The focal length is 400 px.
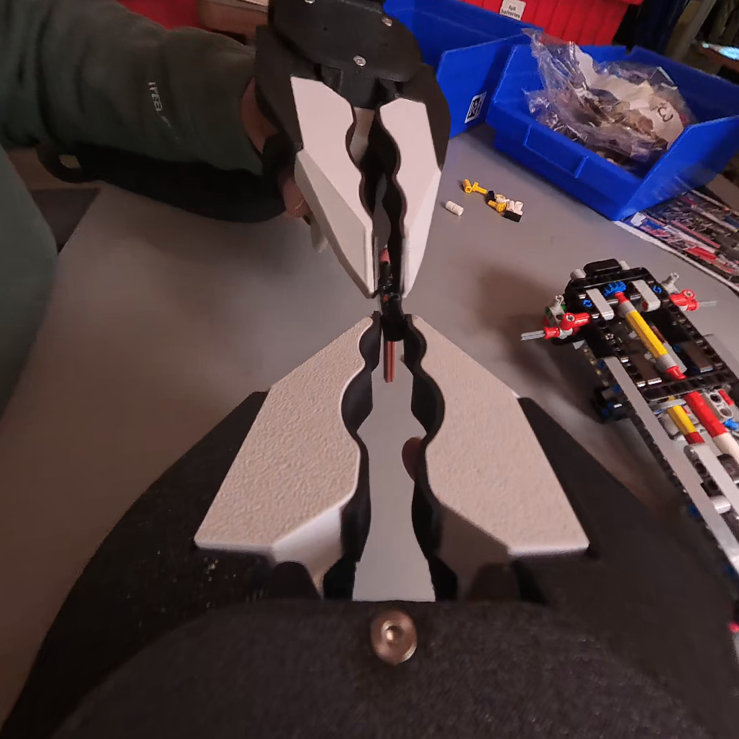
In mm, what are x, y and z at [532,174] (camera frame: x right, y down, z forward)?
(196, -233, 456)

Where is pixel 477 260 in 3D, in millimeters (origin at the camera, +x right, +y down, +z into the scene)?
(94, -94, 333)

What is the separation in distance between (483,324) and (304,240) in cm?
15.6

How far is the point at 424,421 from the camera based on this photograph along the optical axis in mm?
109

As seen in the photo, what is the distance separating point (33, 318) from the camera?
0.776 ft

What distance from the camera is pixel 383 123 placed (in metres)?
0.177

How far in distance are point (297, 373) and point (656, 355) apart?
0.696 feet

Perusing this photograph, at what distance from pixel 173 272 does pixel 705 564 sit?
355 mm

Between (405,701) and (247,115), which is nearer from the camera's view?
(405,701)

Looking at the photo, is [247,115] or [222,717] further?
[247,115]

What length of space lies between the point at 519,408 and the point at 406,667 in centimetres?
5.8

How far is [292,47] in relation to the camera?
0.578ft

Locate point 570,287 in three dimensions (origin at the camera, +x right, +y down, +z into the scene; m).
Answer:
(0.127, -0.052, 0.241)

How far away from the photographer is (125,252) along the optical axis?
28.6 cm

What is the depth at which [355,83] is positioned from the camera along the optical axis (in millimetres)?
186

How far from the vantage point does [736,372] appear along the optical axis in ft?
0.668

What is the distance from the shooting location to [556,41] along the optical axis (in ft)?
1.438

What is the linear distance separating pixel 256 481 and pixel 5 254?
0.248 meters

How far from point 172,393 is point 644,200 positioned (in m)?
0.481

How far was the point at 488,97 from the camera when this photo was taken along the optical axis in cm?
49.8
